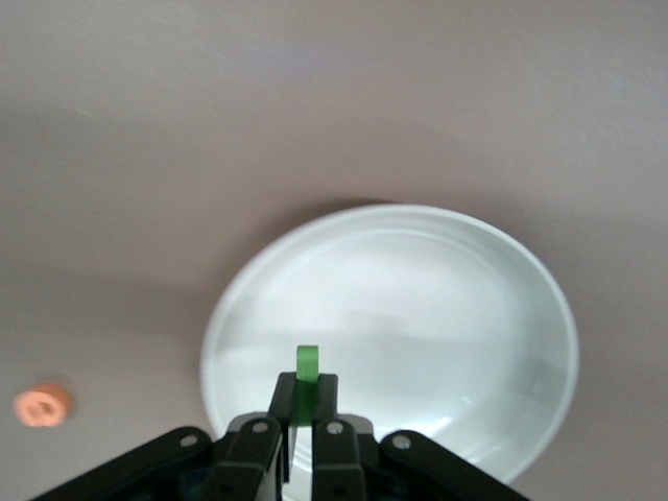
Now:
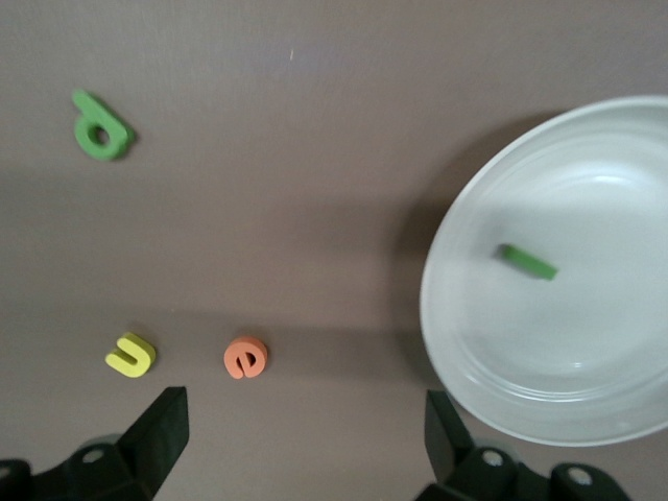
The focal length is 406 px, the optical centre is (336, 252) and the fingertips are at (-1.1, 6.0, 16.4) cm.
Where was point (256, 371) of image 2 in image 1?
[51, 420]
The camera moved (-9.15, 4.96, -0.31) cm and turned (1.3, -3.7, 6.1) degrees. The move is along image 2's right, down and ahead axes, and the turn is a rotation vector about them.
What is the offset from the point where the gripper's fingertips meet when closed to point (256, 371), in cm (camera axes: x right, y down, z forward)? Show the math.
In image 1: (51, 420)
Lens distortion: small
With the camera's turn undone = (51, 420) rotated by (-1.3, 3.7, -6.1) degrees = (105, 451)
Disparity in x = 105 - 256 = -151 px
Pixels from centre = 105 - 336 = -231 px
Depth = (focal length · move right - pixels from centre · move ahead) / disparity = (406 · (-9.15) - (-231) · (-0.31)) / (-151) = (-3714.9 - 71.61) / (-151) = -3786.51 / (-151) = 25.1 cm
Right of the camera = (x - centre x) · depth / focal length = (256 - 336) · 25.1 / 406 = -4.9 cm
Down from the camera = (y - centre y) · depth / focal length = (371 - 252) · 25.1 / 406 = 7.4 cm
Offset = (right, down, depth) - fingertips = (-4.9, 7.4, 25.1) - (-1.1, 6.0, 16.4) = (-3.8, 1.4, 8.7) cm
Between the fingers? no
